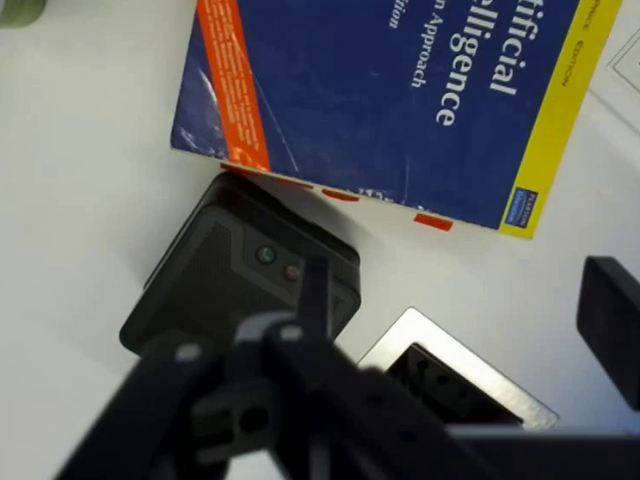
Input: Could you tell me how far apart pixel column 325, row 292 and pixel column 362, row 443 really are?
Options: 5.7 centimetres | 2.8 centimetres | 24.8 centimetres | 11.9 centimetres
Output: 5.7 centimetres
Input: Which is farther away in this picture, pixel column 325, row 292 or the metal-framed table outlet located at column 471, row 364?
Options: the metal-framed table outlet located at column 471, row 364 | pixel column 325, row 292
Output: the metal-framed table outlet located at column 471, row 364
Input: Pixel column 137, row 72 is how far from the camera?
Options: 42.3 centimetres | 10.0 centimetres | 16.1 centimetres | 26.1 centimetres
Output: 42.3 centimetres
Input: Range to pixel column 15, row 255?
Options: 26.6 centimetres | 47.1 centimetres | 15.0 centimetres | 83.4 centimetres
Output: 47.1 centimetres
